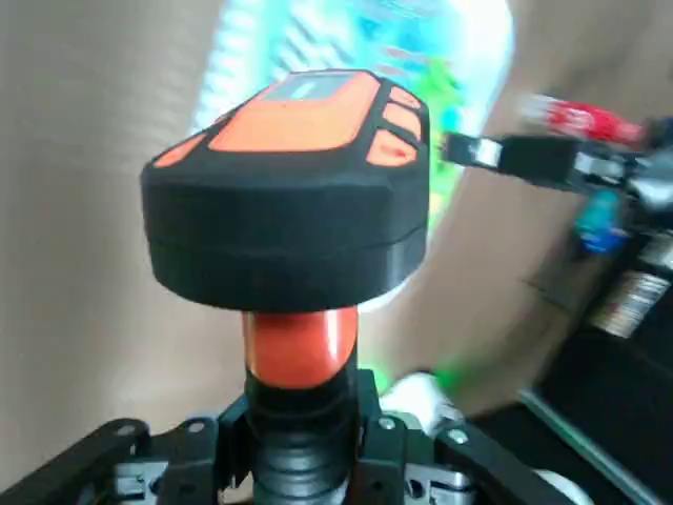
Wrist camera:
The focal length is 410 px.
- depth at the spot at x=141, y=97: 15.7 in
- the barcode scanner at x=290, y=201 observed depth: 3.0 in
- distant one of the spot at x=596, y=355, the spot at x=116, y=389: The spot at x=596, y=355
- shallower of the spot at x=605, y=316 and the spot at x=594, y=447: The spot at x=605, y=316
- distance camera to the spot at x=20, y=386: 18.8 in
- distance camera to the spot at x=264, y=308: 3.3 in
